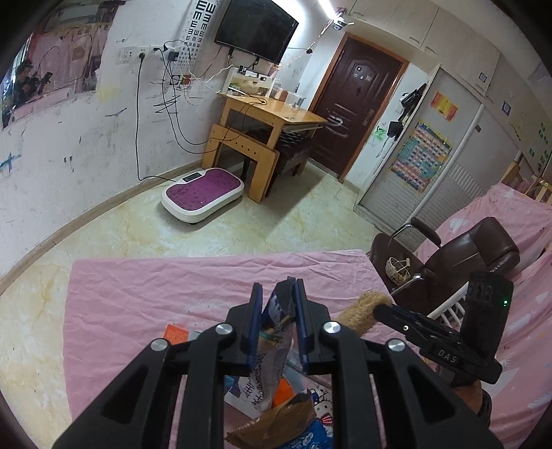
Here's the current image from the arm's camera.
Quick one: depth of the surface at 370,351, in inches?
2.8
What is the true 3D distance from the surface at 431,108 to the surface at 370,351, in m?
2.416
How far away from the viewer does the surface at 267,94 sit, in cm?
187.9
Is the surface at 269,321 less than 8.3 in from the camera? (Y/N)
Y.
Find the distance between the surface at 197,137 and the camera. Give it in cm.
149.8
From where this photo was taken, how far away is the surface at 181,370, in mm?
65
